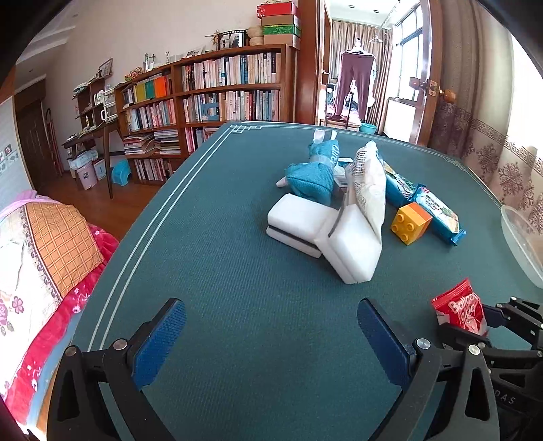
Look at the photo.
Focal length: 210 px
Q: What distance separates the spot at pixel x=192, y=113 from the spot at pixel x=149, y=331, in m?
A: 1.610 m or so.
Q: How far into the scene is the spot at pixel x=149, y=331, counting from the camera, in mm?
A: It's roughly 74 mm from the lens.
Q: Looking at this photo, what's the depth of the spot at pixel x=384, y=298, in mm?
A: Depth: 160 mm.
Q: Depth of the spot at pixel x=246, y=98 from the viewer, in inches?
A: The depth is 43.7 in.
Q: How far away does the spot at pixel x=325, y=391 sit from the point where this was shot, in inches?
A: Estimated at 4.3 in.
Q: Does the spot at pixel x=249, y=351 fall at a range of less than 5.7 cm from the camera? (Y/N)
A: N
